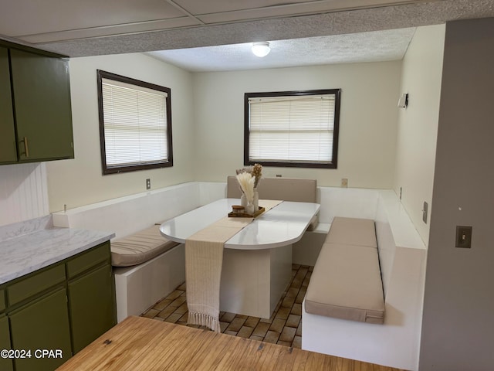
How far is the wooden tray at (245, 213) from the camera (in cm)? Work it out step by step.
Edges: (227, 216), (265, 210)
True size ≈ 35.5 cm
Size in pixels = sqrt((265 - 227)^2 + (216 - 210)^2) = 38 px
Focal length ≈ 330 px
Distance from the camera = focal length * true size / size in pixels = 330 * 35.5 / 38 = 308.3 cm
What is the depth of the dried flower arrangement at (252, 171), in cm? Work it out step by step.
Edges: (236, 174), (261, 174)
True size ≈ 24.6 cm
Size in pixels = 261 - 236 = 25 px
Distance from the camera = focal length * true size / size in pixels = 330 * 24.6 / 25 = 324.7 cm
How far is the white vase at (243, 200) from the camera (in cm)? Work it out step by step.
Edges: (243, 193), (244, 207)
True size ≈ 13.3 cm
Size in pixels = sqrt((244 - 243)^2 + (207 - 193)^2) = 14 px
Distance from the camera = focal length * true size / size in pixels = 330 * 13.3 / 14 = 313.5 cm
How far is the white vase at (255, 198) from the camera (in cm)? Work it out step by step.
Edges: (256, 187), (255, 212)
True size ≈ 23.3 cm
Size in pixels = sqrt((256 - 255)^2 + (212 - 187)^2) = 25 px
Distance from the camera = focal length * true size / size in pixels = 330 * 23.3 / 25 = 307.6 cm
